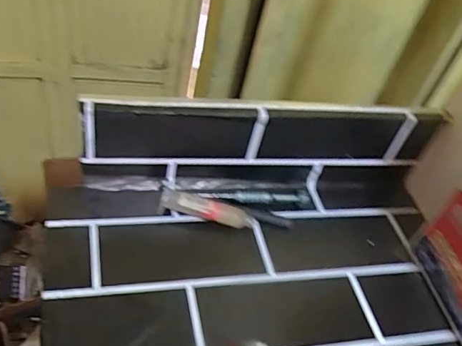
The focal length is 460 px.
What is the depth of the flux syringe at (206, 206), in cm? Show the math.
Edge pixels: (160, 199), (252, 219)
Physical size ≈ 8.8 cm
Apparent size = √((252 - 160)² + (219 - 199)²) = 94 px
Depth = focal length · physical size / apparent size = 460 · 8.8 / 94 = 43.1 cm
